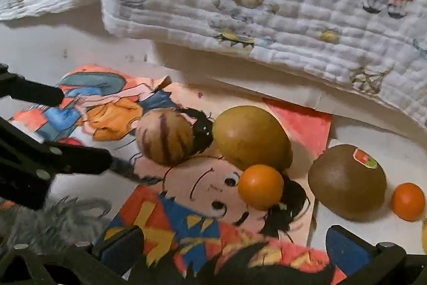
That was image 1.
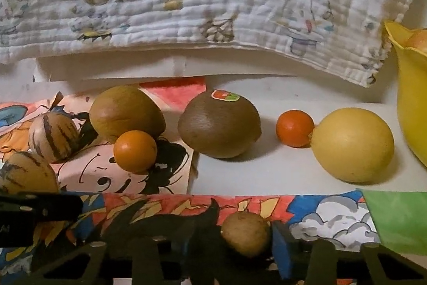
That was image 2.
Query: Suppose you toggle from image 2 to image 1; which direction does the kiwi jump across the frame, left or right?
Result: right
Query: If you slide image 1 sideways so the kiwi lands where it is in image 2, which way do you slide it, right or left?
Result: left
